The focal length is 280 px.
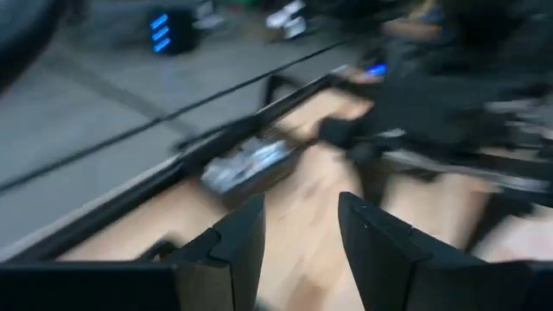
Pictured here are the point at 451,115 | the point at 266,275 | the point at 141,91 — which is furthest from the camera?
the point at 141,91

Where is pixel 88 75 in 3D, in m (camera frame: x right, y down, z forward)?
(-1.797, -0.781, 2.624)

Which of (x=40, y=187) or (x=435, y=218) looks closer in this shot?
(x=435, y=218)

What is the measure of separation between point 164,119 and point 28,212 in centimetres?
103.7

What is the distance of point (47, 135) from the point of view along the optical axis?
6.021ft

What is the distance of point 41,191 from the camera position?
145.1 cm

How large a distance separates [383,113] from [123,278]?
0.613 ft

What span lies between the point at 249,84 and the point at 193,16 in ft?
4.010

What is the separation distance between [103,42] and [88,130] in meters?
1.863

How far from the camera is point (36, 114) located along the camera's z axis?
2012mm

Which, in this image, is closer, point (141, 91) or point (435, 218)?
point (435, 218)

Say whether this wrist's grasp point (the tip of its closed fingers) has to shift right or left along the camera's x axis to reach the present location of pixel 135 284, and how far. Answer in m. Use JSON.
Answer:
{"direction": "left", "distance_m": 0.028}

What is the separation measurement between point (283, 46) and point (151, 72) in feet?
6.350

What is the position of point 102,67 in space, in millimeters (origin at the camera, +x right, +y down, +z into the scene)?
(-1780, -913, 2805)

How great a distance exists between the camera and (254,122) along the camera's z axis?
1.414ft

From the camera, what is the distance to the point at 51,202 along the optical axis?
1.404 metres

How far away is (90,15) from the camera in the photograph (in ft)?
10.973

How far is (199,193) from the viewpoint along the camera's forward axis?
35.5 centimetres

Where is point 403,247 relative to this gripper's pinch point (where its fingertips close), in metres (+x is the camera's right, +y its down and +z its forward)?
(0.018, 0.001, -0.046)

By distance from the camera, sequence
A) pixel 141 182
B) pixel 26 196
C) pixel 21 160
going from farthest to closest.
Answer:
pixel 21 160 > pixel 26 196 > pixel 141 182

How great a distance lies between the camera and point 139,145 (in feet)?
6.065

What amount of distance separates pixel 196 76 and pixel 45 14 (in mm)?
2829

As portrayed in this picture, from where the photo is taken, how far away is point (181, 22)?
320.2 cm

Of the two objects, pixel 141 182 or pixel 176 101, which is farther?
pixel 176 101

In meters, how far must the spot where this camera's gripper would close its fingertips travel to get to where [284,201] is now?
0.250

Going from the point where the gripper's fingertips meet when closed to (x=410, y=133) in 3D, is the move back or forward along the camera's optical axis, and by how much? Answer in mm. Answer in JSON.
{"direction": "forward", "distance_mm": 69}

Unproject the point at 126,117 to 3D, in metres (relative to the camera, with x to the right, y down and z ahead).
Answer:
(-1.153, -0.312, 2.115)
